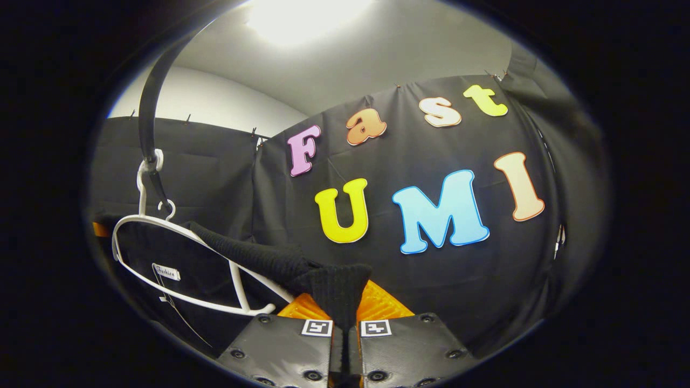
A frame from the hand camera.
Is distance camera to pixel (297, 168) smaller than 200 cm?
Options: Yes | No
Yes
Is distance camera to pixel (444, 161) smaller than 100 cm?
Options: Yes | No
Yes
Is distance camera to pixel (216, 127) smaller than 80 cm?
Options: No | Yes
No
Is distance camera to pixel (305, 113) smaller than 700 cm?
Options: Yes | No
Yes
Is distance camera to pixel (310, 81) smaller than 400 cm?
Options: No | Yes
Yes
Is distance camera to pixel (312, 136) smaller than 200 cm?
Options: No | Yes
Yes
